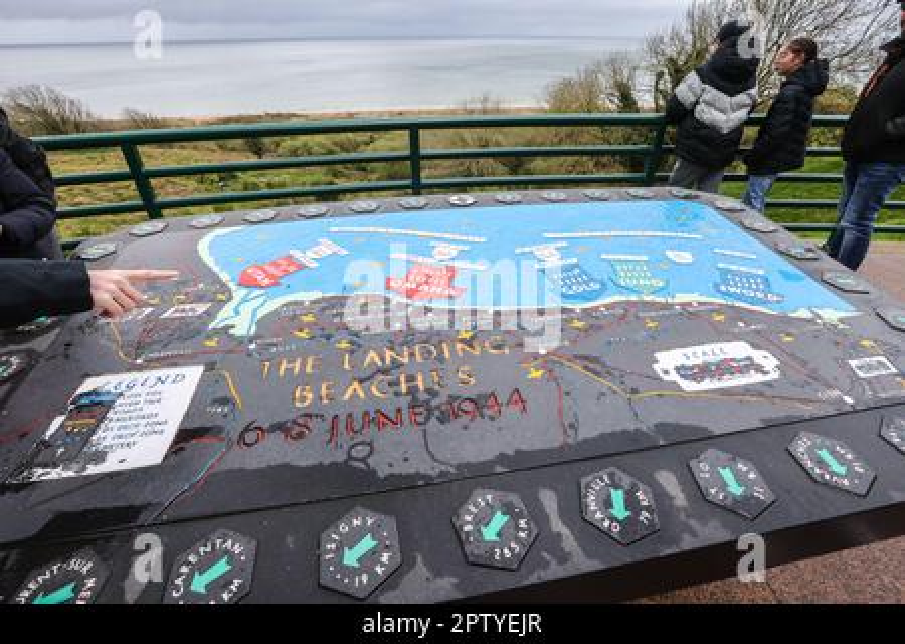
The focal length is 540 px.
Question: Does the point at column 332, row 469 sit beyond the 10 feet mark from the camera?
Answer: no

Question: The point at column 614, row 473 further away than the person in dark jacket @ column 787, row 119?
Answer: no

Question: What's the distance to the point at column 79, row 506 from the camera position? No need to be exact.
Answer: roughly 4 feet

Question: If I'm looking through this camera, how far away is the point at column 873, row 397? No need to be exact.
Answer: roughly 5 feet

